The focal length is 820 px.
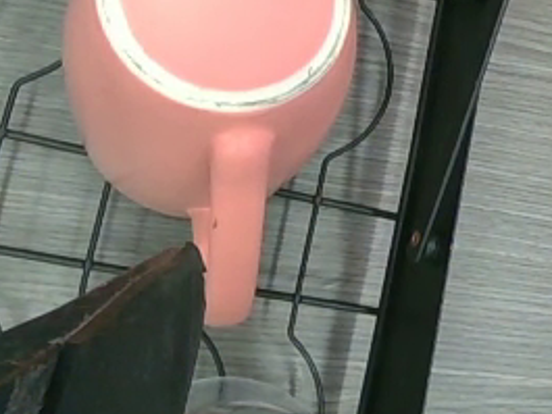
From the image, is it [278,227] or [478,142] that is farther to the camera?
[478,142]

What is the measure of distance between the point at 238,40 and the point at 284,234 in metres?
0.13

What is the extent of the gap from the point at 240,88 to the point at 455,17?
0.445ft

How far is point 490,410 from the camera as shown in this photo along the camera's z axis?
0.33 m

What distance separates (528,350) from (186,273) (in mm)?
227

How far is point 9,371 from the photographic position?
9.6cm

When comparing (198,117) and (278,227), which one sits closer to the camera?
(198,117)

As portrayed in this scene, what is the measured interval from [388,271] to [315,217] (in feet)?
0.12

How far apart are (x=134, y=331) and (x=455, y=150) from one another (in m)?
0.16

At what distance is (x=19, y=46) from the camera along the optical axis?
11.80 inches

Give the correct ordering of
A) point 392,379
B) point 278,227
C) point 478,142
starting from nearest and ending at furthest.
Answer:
point 392,379, point 278,227, point 478,142

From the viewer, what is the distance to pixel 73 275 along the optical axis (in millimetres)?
302

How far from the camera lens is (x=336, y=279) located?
31.6cm

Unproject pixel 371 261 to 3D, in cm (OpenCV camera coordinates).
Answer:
(3.8, 2.1, 31.8)

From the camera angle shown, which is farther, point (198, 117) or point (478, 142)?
point (478, 142)

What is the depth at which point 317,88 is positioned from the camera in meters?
0.19

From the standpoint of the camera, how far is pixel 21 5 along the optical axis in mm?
300

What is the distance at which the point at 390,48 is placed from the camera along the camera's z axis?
32.5 cm

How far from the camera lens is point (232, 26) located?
190 millimetres

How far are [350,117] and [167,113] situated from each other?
5.54 inches

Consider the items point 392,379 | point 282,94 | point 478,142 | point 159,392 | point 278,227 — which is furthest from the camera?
point 478,142

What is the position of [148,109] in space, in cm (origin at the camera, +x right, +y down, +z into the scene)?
(-2.8, -2.2, 19.3)

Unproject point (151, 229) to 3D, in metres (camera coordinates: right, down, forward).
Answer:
(-0.043, 0.008, 0.306)
